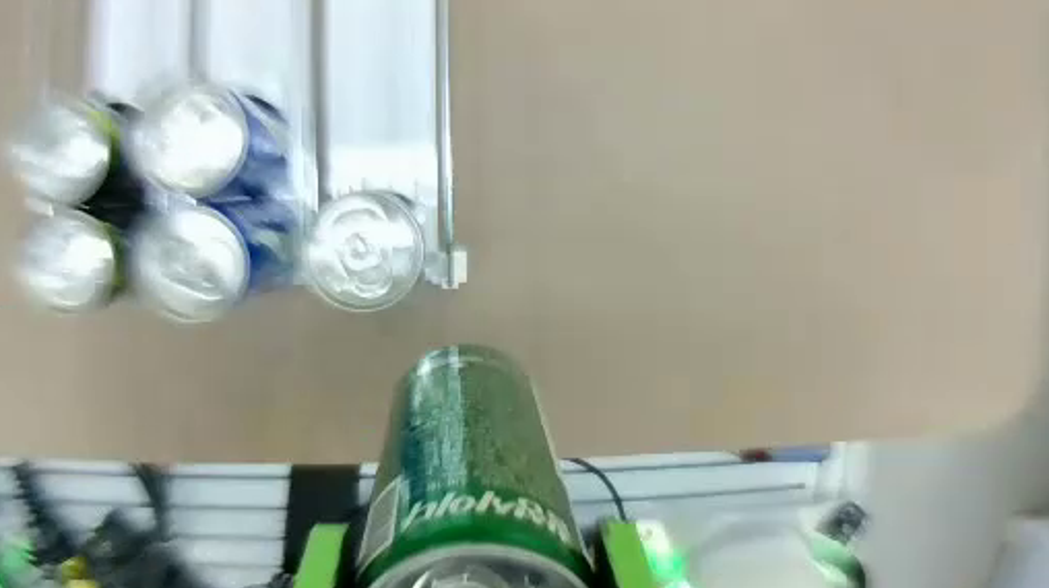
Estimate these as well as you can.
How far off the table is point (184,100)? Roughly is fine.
140 millimeters

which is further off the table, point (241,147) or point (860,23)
point (241,147)

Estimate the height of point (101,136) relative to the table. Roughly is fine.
126 millimeters

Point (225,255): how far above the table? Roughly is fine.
142 millimeters

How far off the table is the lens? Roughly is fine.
458 millimeters

